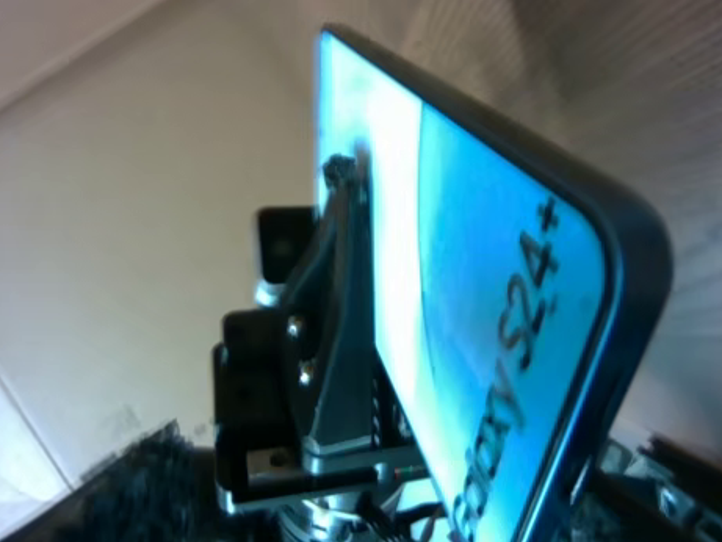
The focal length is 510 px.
Pixel (19, 104) or pixel (386, 462): which one is nearer the camera? Answer in a sentence.
Pixel (386, 462) is in front.
Pixel (157, 39) or pixel (365, 249): which one is nearer the camera? Answer in a sentence.
Pixel (365, 249) is in front.
Pixel (191, 65) or pixel (288, 480): which one is nearer the camera? Answer in a sentence.
Pixel (288, 480) is in front.
distance camera pixel (400, 158)
Round it. Tell me briefly.
About 0.11 m.
Between pixel (386, 462) and pixel (157, 39), how far is it? Round it. Tell me briefly.
About 0.86 m.
Distance between pixel (19, 104) and pixel (191, 65) please
Round it. Tell me briefly.
0.27 m
Determine the distance from pixel (400, 158) to pixel (288, 480). Round it. Tell me briefly.
roughly 0.11 m
